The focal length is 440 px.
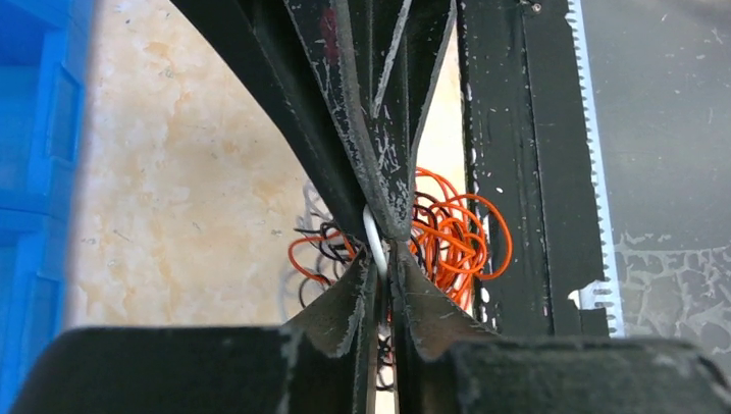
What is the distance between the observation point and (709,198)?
41.0 cm

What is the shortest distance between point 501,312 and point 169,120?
328 millimetres

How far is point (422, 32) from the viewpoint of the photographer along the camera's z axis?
0.13 meters

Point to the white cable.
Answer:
[373,245]

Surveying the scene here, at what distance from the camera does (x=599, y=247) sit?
389 mm

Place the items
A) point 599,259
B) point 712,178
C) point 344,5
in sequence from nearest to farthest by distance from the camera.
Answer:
point 344,5 < point 599,259 < point 712,178

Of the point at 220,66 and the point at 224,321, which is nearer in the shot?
the point at 224,321

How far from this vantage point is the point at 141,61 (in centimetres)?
39.1

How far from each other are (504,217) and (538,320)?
0.09 meters

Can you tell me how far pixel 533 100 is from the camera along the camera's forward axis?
1.357ft

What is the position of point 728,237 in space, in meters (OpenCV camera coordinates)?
(0.347, 0.029, 0.402)

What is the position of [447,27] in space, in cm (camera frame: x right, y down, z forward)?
(2.6, -5.7, 13.6)

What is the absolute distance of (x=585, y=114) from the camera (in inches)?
16.41

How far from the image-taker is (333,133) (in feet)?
0.42

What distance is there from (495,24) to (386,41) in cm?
36.8

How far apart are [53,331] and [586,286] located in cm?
41.7

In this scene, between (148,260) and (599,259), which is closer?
(148,260)

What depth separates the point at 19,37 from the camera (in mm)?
338
